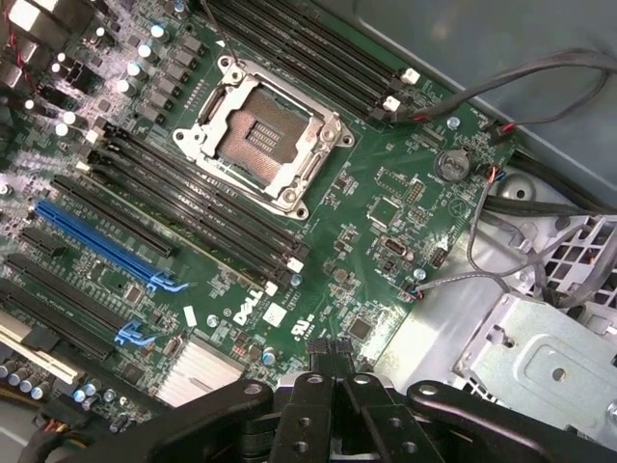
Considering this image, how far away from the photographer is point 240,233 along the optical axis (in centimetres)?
24.9

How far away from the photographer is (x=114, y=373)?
0.848 ft

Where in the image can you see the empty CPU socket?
(263, 140)

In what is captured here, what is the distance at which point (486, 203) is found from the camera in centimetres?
26.2

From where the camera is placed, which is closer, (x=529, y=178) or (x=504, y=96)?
(x=504, y=96)

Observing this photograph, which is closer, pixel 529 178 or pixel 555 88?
pixel 555 88

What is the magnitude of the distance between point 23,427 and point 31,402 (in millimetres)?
17

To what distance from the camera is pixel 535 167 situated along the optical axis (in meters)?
0.26

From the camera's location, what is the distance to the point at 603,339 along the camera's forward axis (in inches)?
6.83

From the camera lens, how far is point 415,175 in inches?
9.85

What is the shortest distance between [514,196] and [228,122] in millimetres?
202

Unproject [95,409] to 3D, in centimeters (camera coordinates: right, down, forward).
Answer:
(-14.5, 11.9, 25.8)

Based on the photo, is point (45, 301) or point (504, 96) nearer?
point (504, 96)

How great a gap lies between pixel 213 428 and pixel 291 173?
0.18 metres

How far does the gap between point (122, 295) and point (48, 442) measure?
0.295ft

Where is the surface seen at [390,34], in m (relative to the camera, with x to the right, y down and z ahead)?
(0.052, -0.125, 0.233)

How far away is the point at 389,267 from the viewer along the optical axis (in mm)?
246

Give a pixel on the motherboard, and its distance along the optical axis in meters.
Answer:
(386, 211), 0.251 meters

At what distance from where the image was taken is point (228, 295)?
255 millimetres
